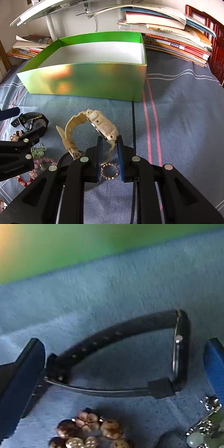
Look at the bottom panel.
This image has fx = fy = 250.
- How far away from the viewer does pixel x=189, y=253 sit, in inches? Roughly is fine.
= 6
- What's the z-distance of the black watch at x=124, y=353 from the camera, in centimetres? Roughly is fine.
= 14
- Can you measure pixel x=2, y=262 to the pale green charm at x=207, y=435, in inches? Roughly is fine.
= 6
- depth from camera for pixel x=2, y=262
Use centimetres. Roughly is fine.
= 15
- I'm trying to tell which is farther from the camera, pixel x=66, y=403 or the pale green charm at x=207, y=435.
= pixel x=66, y=403
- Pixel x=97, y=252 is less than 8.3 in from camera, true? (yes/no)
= yes
